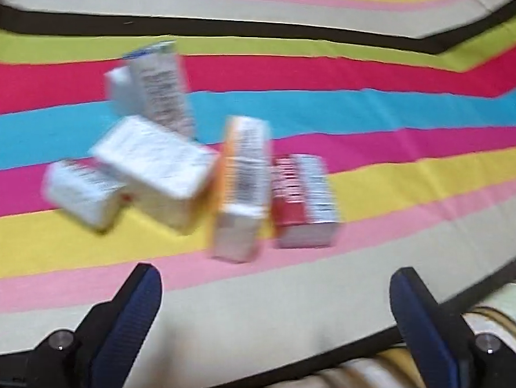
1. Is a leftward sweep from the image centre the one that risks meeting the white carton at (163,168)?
yes
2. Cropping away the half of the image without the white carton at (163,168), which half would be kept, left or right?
left
